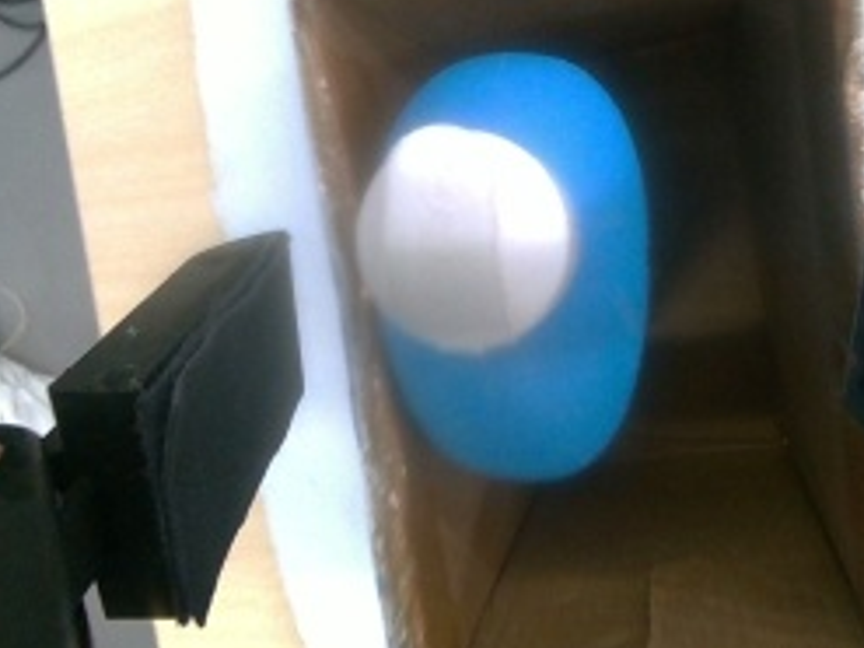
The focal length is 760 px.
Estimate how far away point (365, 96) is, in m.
0.162
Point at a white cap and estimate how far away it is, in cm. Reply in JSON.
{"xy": [466, 239], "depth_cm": 10.5}
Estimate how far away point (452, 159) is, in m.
0.105
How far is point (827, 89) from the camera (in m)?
0.140
